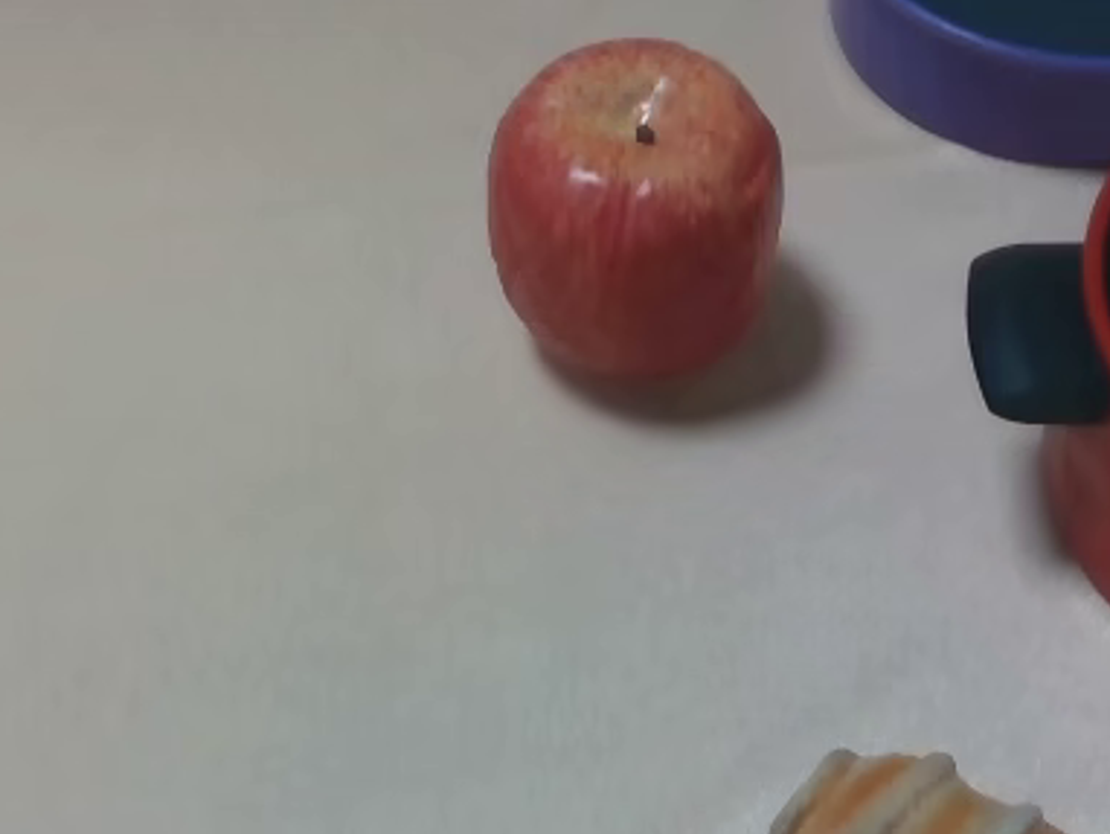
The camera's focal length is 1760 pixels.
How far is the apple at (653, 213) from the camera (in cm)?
43.5
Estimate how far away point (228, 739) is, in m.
0.427
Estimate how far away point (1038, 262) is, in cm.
40.8
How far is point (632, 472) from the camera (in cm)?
46.5
